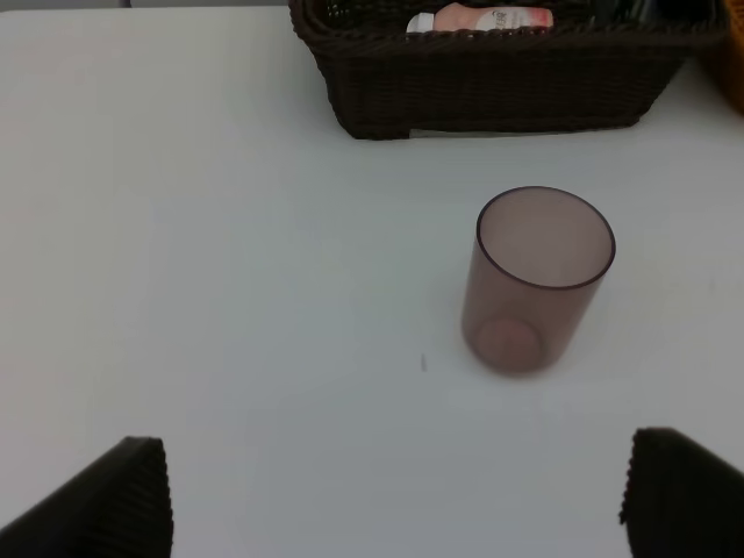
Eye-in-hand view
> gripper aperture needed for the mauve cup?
A grasp on the mauve cup requires a jaw opening of about 2.5 in.
